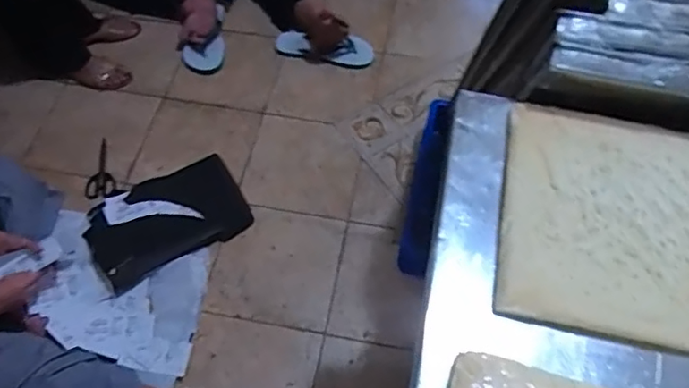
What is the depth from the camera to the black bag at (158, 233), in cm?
145.7
